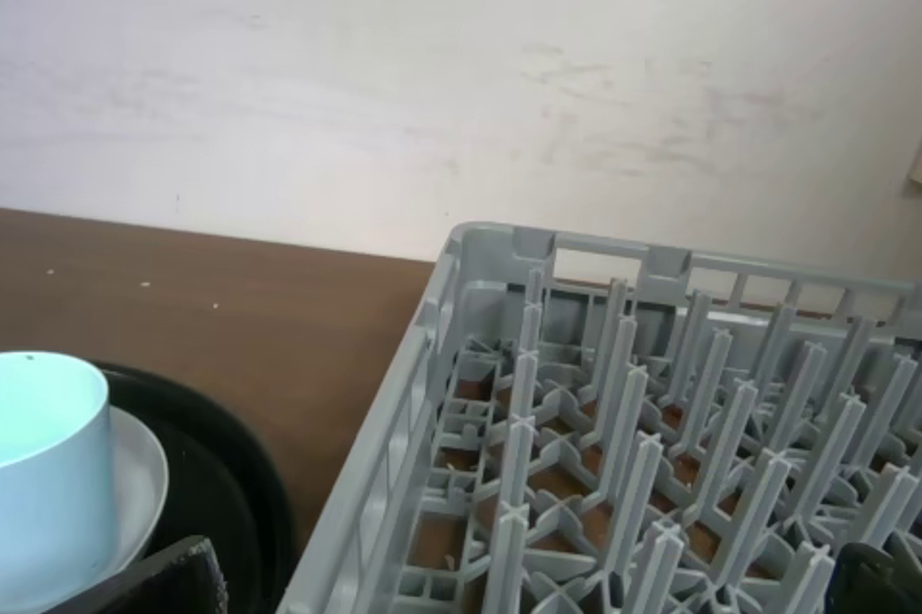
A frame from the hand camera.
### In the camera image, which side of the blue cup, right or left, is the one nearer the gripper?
Right

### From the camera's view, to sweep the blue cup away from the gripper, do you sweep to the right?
No

